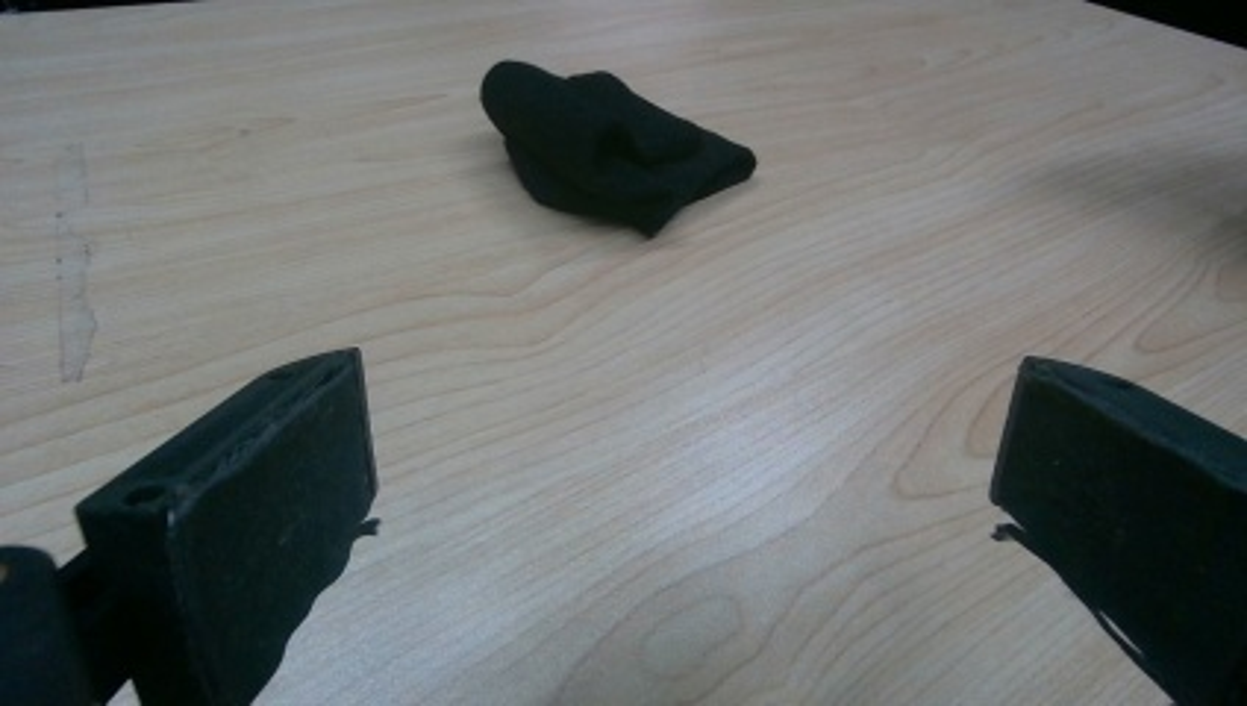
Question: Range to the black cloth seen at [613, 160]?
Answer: 0.231 m

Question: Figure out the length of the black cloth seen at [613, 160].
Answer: 0.095 m

